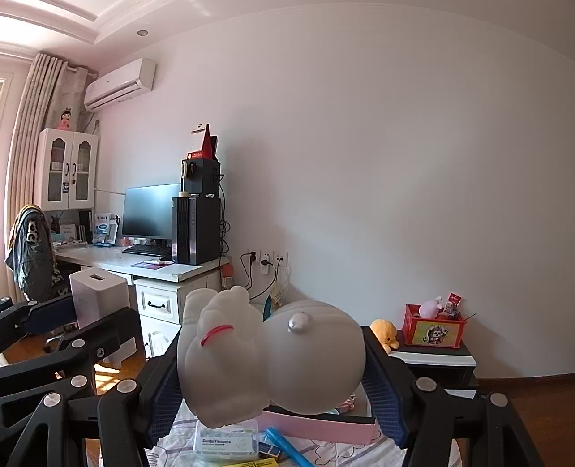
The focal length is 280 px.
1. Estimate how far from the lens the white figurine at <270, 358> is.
0.08 m
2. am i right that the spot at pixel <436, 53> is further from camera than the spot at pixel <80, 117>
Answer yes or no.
No
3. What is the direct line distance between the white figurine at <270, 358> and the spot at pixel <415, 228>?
1.54 m
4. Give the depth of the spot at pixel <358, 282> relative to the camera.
1.53 m
